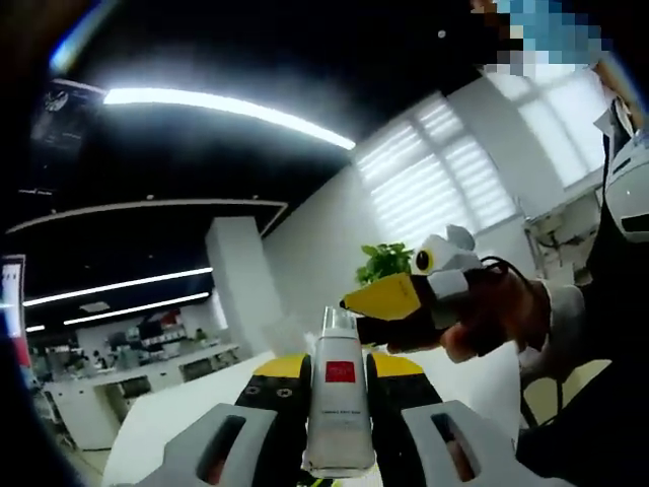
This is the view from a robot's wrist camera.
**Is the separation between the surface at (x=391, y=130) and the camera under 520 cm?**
Yes

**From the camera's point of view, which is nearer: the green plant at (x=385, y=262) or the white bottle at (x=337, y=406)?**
The white bottle sits closer.

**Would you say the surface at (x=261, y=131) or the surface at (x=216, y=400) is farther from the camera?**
My answer is the surface at (x=261, y=131).

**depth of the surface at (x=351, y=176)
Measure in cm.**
Roughly 287 cm from the viewpoint.

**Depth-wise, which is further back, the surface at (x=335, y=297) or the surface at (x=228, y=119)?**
The surface at (x=335, y=297) is deeper.

